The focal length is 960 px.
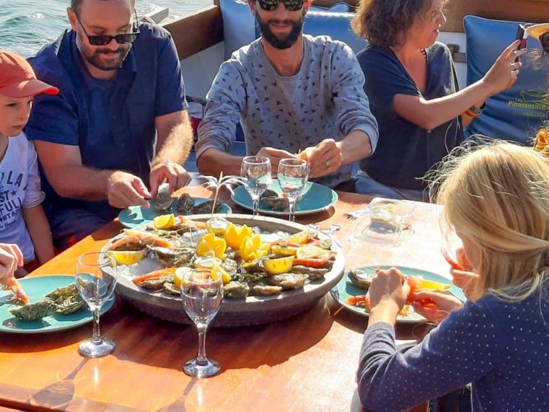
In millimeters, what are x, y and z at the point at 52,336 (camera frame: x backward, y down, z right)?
(-1754, 236, -404)

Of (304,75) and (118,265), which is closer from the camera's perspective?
(118,265)

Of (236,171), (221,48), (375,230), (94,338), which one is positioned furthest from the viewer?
(221,48)

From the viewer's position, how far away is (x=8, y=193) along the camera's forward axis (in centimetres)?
267

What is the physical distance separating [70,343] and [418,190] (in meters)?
1.85

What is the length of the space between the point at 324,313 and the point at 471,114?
2.23 meters

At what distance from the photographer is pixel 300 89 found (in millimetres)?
3237

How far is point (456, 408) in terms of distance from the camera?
7.65ft

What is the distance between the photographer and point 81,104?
293 centimetres

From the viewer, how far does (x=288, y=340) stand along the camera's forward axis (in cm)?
177

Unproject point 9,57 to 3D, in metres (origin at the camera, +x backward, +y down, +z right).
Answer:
(-2.47, -0.39, -0.69)

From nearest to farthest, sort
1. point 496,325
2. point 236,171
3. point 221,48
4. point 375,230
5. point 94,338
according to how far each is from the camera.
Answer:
point 496,325 → point 94,338 → point 375,230 → point 236,171 → point 221,48

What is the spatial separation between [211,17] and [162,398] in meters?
3.27

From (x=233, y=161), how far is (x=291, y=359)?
119 centimetres

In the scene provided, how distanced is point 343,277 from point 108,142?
4.18 feet

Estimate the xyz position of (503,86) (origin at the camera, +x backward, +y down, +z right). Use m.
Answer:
(-3.06, -0.38, 0.72)

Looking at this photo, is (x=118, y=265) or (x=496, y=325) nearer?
(x=496, y=325)

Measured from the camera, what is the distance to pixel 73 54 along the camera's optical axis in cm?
293

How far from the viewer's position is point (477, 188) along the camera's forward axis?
146 cm

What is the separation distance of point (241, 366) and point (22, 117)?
120cm

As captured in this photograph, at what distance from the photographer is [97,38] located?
2790 millimetres

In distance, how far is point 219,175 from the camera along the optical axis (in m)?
2.84

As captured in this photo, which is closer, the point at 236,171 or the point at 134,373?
the point at 134,373
